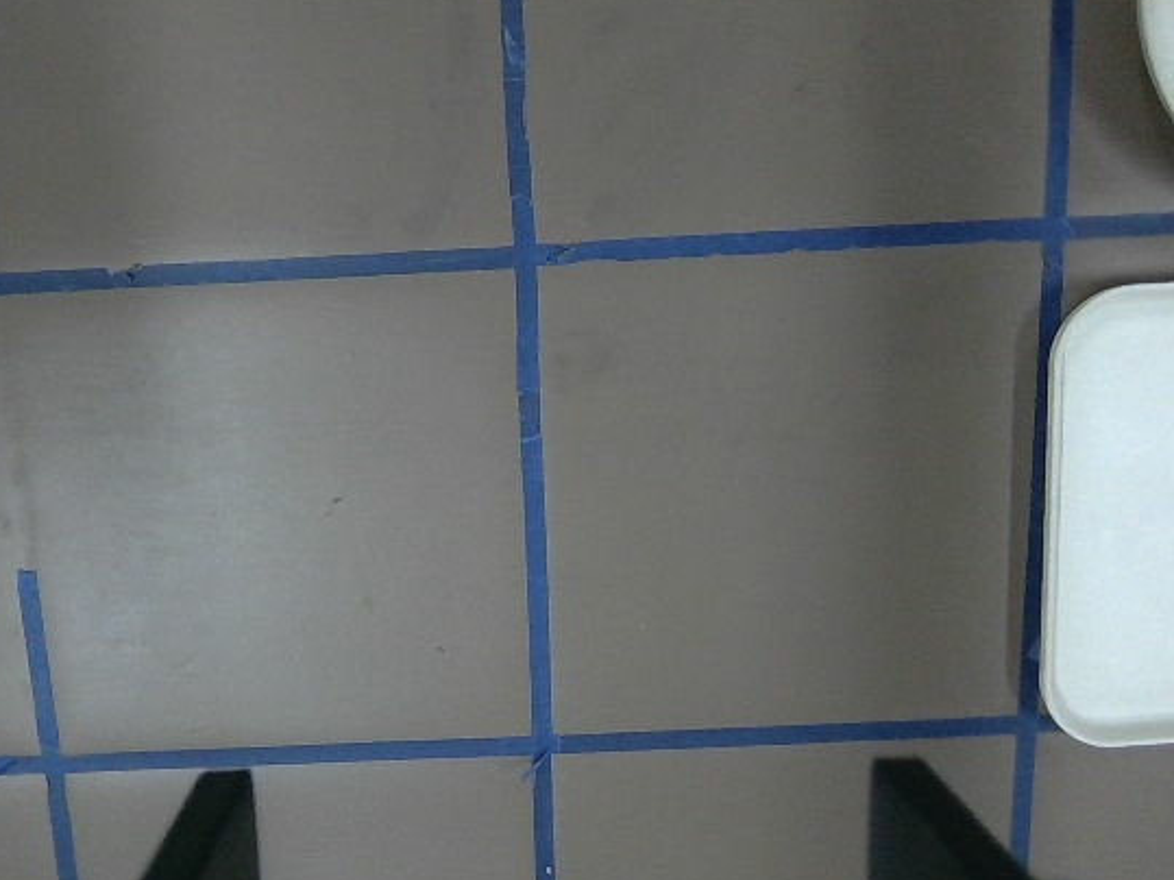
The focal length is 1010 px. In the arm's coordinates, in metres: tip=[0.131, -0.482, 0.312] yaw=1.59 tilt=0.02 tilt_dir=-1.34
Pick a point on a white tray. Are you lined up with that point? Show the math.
White tray: pixel (1109, 552)
Going straight down, the gripper lands at: (520, 466)
Error right in the image ~ 0.279 m
Error up in the image ~ -0.048 m
Image right, in the arm's axes = (cos(yaw), sin(yaw)) = (cos(1.59), sin(1.59)) = (-0.019, 1.000)
Image up, in the arm's axes = (-sin(yaw), cos(yaw)) = (-1.000, -0.019)
Move = error right * image right + error up * image up = 0.279 * (-0.019, 1.000) + (-0.048) * (-1.000, -0.019) = (0.043, 0.280) m
New position = tip + move = (0.131, -0.482) + (0.043, 0.280) = (0.174, -0.202) m
Length of the move = sqrt(0.043**2 + 0.280**2) = 0.283 m
Lined up (within 0.02 m)? 0.283 >= 0.02, so no
